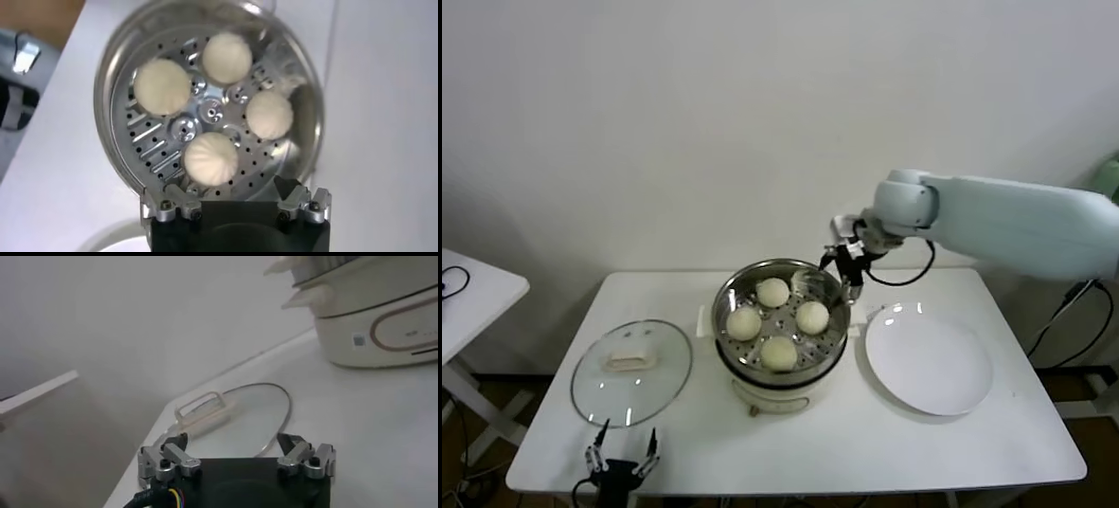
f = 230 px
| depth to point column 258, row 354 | 695mm |
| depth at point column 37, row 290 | 632mm |
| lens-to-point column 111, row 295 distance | 638mm |
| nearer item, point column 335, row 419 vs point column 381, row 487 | point column 381, row 487 |
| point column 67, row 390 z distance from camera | 740mm |
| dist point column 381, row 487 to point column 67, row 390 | 853mm |
